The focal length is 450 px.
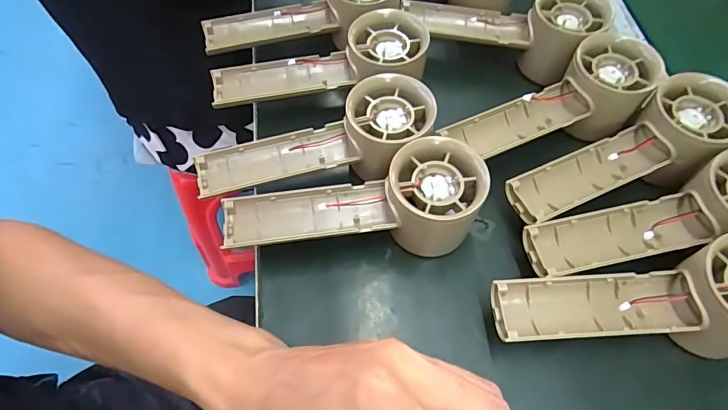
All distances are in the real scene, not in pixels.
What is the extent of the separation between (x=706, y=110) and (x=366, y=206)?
23.2cm

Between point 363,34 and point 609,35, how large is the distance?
0.174 meters

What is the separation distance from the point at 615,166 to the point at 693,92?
6.9cm

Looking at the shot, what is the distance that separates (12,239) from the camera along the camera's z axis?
293mm

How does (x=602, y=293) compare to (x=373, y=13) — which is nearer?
(x=602, y=293)

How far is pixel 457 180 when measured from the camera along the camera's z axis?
26.6cm

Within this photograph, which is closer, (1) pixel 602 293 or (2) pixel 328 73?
(1) pixel 602 293

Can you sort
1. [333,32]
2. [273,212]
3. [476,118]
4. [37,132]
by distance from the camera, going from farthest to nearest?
[37,132]
[333,32]
[476,118]
[273,212]

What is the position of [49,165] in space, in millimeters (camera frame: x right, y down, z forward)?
(-883, -111, 1265)

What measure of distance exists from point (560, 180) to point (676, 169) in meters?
0.073

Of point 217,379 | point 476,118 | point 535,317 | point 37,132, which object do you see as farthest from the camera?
point 37,132

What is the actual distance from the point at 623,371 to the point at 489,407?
0.416ft

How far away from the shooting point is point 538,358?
0.870ft

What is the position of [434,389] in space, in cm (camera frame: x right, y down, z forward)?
(2.8, 7.4, 18.2)

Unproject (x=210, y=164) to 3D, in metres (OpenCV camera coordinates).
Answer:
(-0.101, -0.026, 0.295)

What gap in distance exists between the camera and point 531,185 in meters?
0.291

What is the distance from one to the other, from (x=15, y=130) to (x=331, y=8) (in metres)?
1.411

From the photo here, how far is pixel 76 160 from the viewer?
1258 millimetres

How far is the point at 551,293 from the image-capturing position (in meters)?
0.255

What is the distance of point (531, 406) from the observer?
25.7 cm

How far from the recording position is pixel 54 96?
4.358ft

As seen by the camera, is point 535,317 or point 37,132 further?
point 37,132

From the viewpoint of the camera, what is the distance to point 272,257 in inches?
11.79
